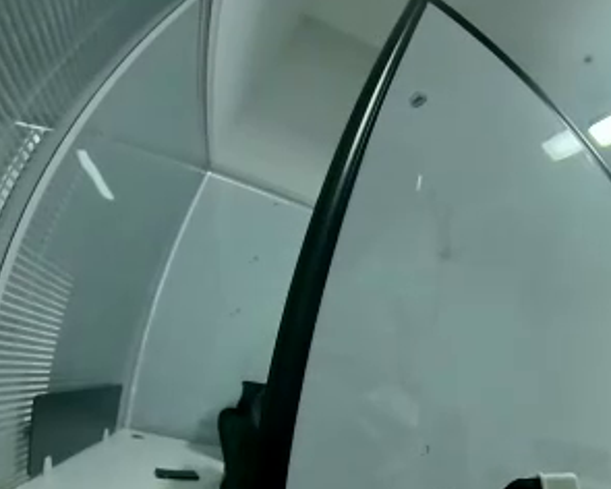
- measured depth of the surface at (400, 340): 22 centimeters
- more remote of the surface at (398, 160) and the surface at (253, 334): the surface at (253, 334)
- Distance (the surface at (253, 334), the surface at (380, 235)): 187 centimeters
- deeper of the surface at (226, 119) and the surface at (373, 187): the surface at (226, 119)
- direct distance the surface at (226, 119)–the surface at (398, 160): 195 centimeters
- the surface at (380, 235) range from camera: 24 centimeters
- camera range to the surface at (338, 216): 23 centimeters
